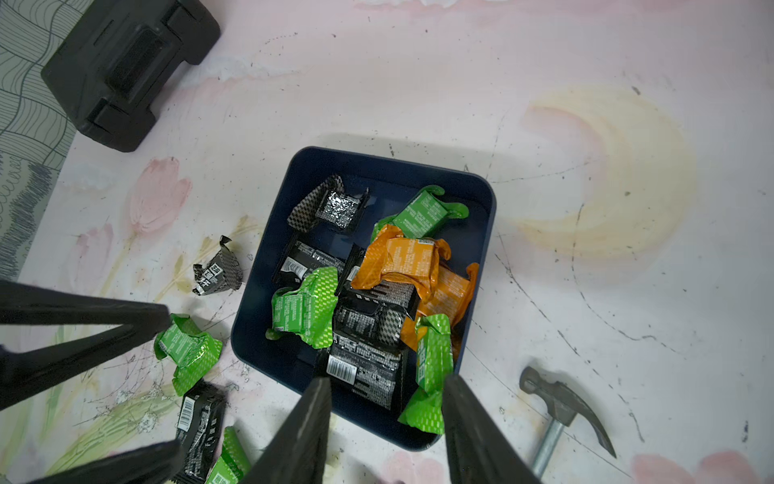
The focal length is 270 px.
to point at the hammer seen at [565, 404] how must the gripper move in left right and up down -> 5.1 in to the right and 3.9 in down to line up with the hammer seen at [565, 404].
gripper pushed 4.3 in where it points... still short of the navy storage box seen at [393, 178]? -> Yes
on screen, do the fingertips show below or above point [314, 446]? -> In the image, the fingertips are above point [314, 446].
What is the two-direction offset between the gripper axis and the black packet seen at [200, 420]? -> The alignment correction needed for the black packet seen at [200, 420] in the tool frame is 7.1 in to the left and 7.1 in down.
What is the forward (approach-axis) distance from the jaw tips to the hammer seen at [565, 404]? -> Roughly 2.4 in ahead of the tips.
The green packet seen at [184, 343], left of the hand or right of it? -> I'd say left.
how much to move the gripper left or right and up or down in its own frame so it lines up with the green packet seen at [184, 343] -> Aligning the claw with the green packet seen at [184, 343] in the gripper's frame takes 8.6 in to the left and 5.5 in down.
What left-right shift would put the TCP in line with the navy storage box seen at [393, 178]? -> I'd say 0.3 in to the right.
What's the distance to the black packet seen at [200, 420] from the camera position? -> Looks like 10.5 in.
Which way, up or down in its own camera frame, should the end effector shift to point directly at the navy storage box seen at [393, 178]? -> I'd say up.
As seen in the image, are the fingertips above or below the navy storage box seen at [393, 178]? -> In the image, the fingertips are below the navy storage box seen at [393, 178].
